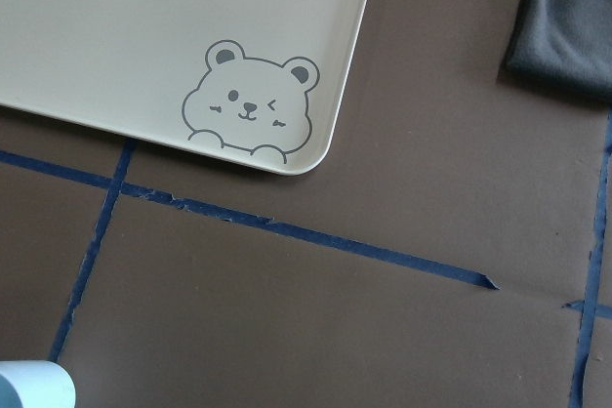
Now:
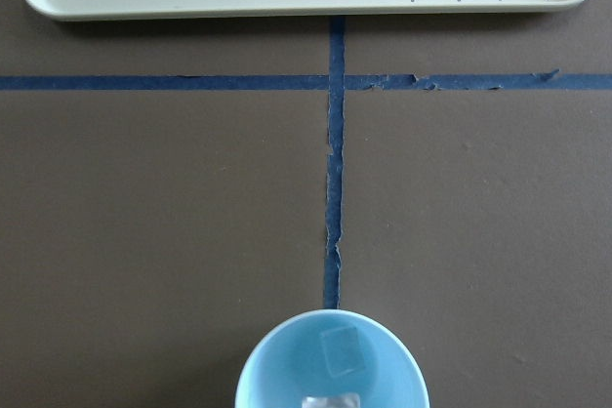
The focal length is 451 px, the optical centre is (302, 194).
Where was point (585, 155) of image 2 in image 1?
[273, 286]
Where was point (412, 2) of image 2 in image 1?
[187, 141]
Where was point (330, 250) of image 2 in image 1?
[67, 313]
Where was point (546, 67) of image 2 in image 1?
[268, 214]
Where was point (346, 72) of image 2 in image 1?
[125, 180]
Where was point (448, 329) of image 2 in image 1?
[133, 393]
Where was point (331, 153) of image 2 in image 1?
[93, 239]
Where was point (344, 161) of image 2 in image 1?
[100, 247]
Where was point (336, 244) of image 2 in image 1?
[73, 309]
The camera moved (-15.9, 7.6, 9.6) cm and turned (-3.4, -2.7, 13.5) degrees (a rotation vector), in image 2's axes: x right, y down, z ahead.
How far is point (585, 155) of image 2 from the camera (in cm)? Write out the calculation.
In image 1: (273, 286)
Lens distortion: small
Without the rotation = (273, 286) rotated by (3.4, 2.7, -13.5) degrees = (313, 260)
Shift in x = 313 − 585 = -272 px
Pixels from centre = 313 − 302 = 11 px
Depth = (focal length × move right − pixels from centre × move ahead) / shift = (451 × (-15.9) − 11 × 9.6) / (-272) = (-7170.9 − 105.6) / (-272) = -7276.5 / (-272) = 26.8 cm
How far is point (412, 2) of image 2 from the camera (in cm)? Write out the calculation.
In image 1: (187, 141)
Lens distortion: small
Without the rotation = (187, 141) rotated by (3.4, 2.7, -13.5) degrees = (196, 140)
Shift in x = 196 − 412 = -216 px
Pixels from centre = 196 − 302 = -106 px
Depth = (focal length × move right − pixels from centre × move ahead) / shift = (451 × (-15.9) − (-106) × 9.6) / (-216) = (-7170.9 − (-1017.6)) / (-216) = -6153.3 / (-216) = 28.5 cm
